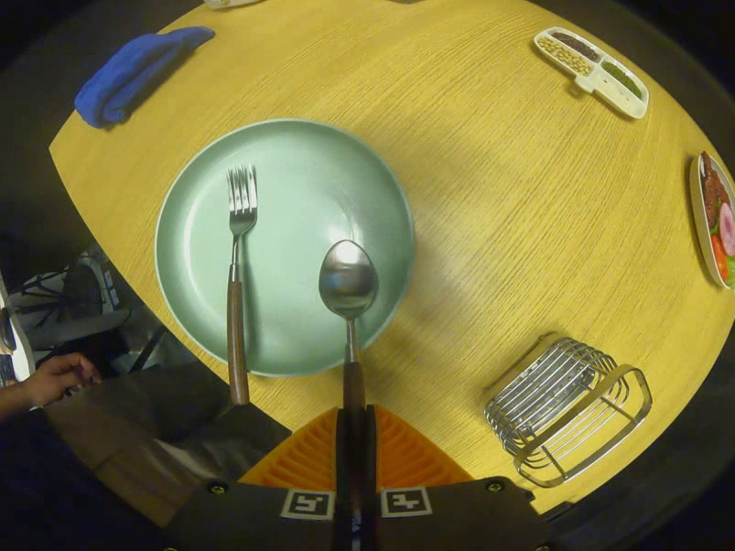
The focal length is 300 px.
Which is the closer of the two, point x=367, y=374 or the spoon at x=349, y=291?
The spoon at x=349, y=291.
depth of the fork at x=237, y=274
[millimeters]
212 mm.
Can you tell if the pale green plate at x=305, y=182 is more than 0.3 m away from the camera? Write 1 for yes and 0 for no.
0
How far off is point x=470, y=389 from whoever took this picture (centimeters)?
22.4 cm.
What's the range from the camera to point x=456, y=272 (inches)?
8.7 in.
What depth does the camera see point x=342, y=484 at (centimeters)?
7.3 cm.
